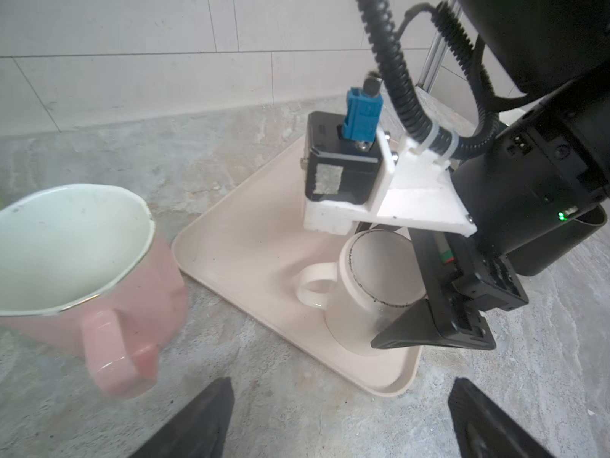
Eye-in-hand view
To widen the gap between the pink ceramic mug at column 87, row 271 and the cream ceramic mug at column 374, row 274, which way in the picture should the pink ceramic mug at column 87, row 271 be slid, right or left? Left.
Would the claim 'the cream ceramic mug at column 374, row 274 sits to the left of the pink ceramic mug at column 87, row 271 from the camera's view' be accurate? No.
